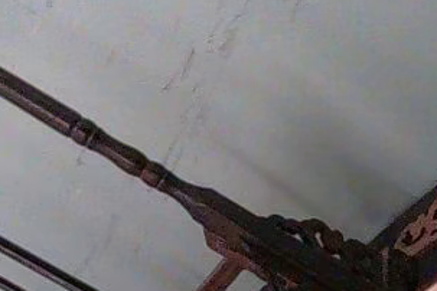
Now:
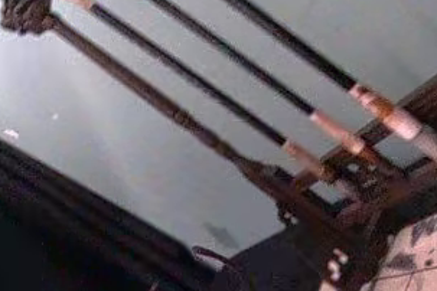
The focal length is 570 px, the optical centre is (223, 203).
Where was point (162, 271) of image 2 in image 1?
out of view
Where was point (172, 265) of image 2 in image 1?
out of view
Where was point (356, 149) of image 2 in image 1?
out of view
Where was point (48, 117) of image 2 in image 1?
out of view
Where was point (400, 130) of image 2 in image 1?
out of view
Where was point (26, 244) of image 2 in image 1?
out of view
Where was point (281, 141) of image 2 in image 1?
out of view
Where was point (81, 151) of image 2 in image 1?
out of view
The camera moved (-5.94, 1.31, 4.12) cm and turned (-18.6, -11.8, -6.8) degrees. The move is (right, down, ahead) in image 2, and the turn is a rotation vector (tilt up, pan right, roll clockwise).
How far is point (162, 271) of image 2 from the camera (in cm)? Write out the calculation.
Match in image 1: out of view, so can't triangulate
Estimated depth ≈ 105.4 cm
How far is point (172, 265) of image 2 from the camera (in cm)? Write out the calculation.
Match in image 1: out of view, so can't triangulate
Estimated depth ≈ 106.0 cm
